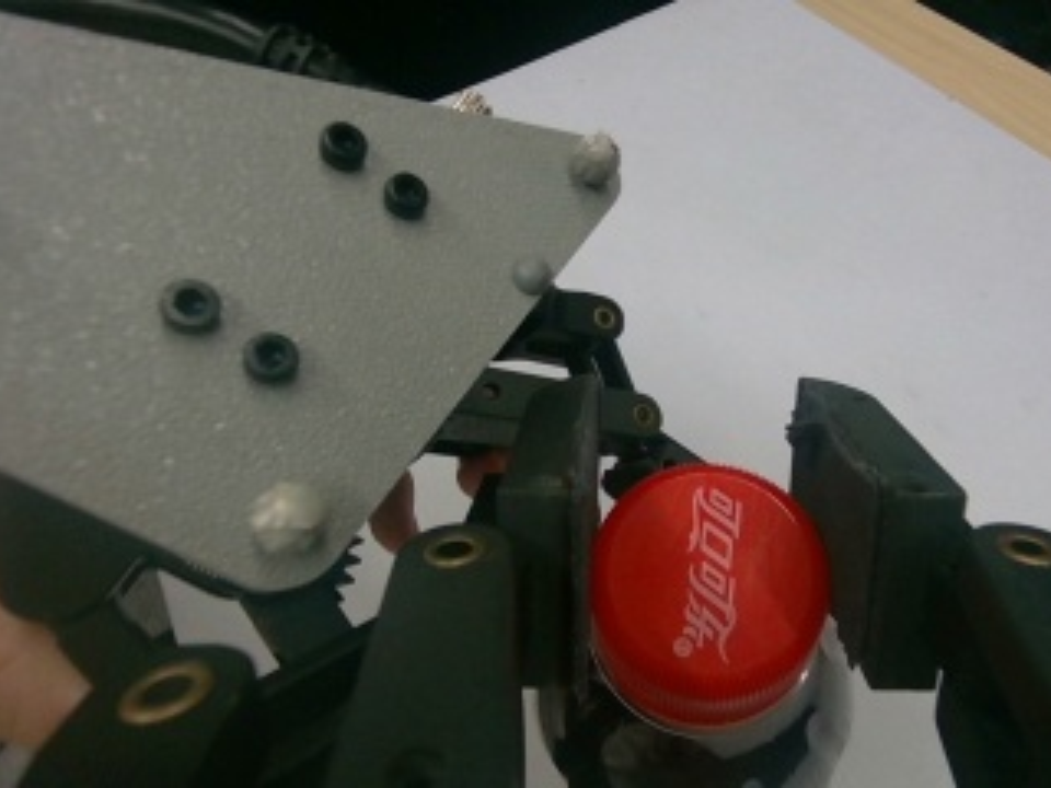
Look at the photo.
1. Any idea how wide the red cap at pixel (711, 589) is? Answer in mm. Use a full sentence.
The breadth of the red cap at pixel (711, 589) is about 31 mm.
